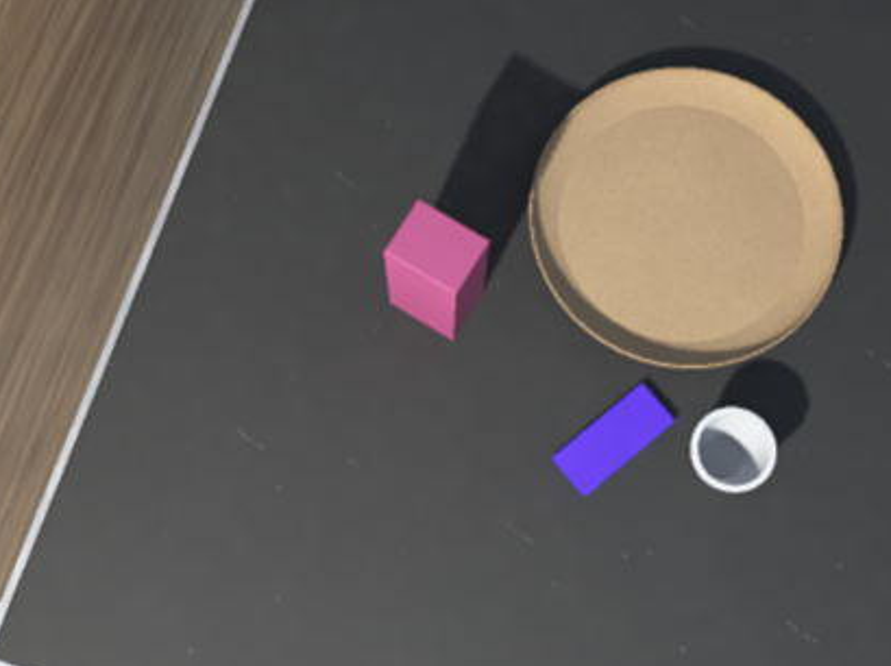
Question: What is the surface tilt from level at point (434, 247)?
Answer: 0°.

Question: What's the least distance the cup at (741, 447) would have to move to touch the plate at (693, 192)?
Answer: 3.5 cm.

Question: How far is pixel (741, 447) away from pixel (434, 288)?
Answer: 23.3 cm.

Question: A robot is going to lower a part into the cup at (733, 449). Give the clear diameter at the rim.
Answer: 4.4 cm.

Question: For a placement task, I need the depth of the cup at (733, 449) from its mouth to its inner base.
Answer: 4.2 cm.

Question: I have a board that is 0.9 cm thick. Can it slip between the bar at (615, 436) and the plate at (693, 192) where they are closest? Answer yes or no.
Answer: Yes.

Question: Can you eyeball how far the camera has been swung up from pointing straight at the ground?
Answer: 12°.

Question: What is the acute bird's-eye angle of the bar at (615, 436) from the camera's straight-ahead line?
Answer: 48°.

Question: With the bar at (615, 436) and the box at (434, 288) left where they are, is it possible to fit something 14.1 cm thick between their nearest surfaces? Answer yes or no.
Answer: No.

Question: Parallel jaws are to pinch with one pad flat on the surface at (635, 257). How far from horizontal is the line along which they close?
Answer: 90°.

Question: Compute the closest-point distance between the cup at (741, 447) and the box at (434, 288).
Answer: 15.9 cm.

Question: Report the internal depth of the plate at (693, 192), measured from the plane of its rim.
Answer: 1.7 cm.

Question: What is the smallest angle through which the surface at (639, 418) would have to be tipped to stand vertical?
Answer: 90°.

